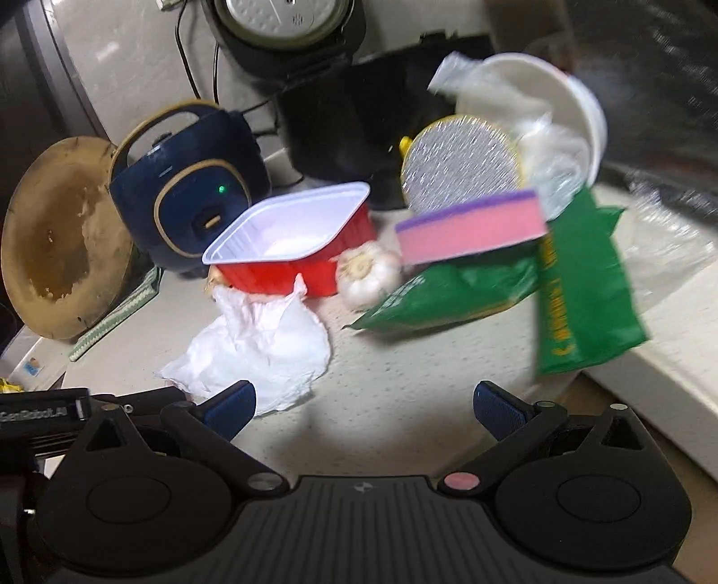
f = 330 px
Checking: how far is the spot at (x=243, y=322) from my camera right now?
267 mm

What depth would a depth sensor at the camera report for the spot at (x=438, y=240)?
207 mm

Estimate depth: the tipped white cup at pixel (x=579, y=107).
178 mm

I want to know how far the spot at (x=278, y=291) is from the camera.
291 mm

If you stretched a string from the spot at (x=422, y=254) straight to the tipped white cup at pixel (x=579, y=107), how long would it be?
169 mm

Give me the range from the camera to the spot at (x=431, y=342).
218 mm

